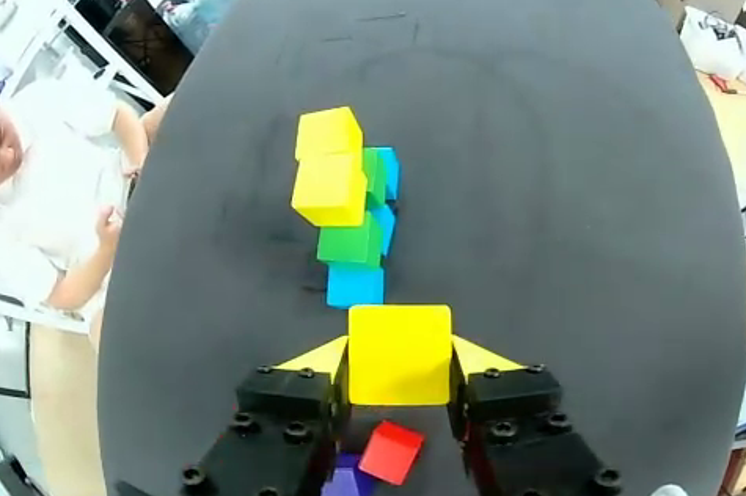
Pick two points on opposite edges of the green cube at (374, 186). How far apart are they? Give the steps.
Real size ≈ 3.6 cm
Edge pixels: (374, 149), (374, 207)
Size in the image = 207 − 149 = 58 px
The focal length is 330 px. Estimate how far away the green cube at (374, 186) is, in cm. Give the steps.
Distance from the camera = focal length × real size / size in the image = 330 × 3.6 / 58 = 20.5 cm
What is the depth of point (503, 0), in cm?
31.7
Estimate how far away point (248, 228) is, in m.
0.268
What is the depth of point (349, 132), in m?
0.180
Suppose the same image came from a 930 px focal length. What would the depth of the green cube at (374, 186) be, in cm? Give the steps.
Distance from the camera = focal length × real size / size in the image = 930 × 3.6 / 58 = 57.7 cm
